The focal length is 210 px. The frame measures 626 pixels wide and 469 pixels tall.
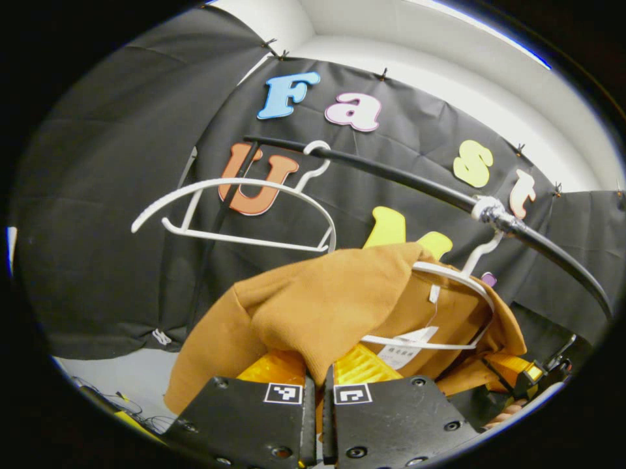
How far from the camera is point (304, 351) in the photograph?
0.295 feet

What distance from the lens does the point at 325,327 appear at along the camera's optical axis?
0.330ft

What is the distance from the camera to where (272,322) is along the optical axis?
102 millimetres

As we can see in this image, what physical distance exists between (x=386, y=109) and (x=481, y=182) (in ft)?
1.605

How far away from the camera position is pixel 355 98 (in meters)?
0.630

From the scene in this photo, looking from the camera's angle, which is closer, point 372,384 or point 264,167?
point 372,384

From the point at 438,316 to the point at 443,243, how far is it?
1.846 feet

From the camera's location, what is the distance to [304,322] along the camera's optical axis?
102 mm

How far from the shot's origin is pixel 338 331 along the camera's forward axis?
101mm

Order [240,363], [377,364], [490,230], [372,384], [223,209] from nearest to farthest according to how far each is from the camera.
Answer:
[372,384]
[377,364]
[240,363]
[223,209]
[490,230]

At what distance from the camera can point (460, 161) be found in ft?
1.944

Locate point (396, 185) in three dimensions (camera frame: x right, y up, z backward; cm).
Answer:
(28.2, 19.2, -64.9)

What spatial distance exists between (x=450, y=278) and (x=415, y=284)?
40 mm

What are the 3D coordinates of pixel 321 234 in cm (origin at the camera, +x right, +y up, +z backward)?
(2.7, -0.1, -70.2)

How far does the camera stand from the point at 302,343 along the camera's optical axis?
9.2cm

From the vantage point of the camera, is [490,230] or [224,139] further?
[224,139]

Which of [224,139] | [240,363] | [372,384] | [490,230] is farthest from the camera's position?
[224,139]

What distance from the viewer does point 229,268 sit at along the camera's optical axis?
2.513 feet

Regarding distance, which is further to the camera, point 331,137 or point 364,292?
point 331,137

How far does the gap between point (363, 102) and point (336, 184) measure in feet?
1.314

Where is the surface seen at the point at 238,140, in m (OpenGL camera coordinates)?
(-0.293, 0.421, -0.706)

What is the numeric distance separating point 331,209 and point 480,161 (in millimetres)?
651

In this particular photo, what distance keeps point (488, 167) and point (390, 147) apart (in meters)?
0.436
